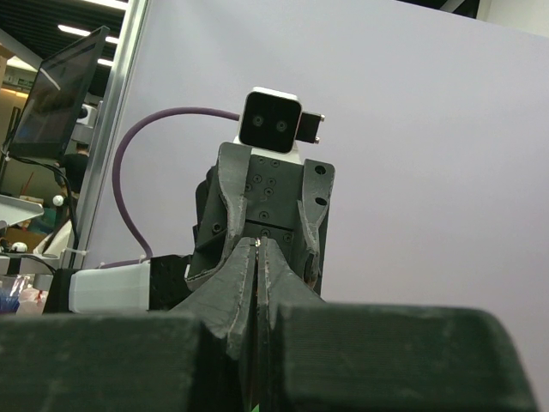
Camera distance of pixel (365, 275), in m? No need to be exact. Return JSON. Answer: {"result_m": 0.70}
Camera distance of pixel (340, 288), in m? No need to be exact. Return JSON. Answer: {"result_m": 0.69}
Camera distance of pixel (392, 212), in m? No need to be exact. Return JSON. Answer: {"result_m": 0.70}
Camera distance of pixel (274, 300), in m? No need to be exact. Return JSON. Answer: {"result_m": 0.08}
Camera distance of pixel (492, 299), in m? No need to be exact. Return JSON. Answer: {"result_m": 0.71}
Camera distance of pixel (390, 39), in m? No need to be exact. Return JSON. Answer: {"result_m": 0.70}
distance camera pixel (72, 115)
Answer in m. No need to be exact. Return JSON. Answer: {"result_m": 0.55}
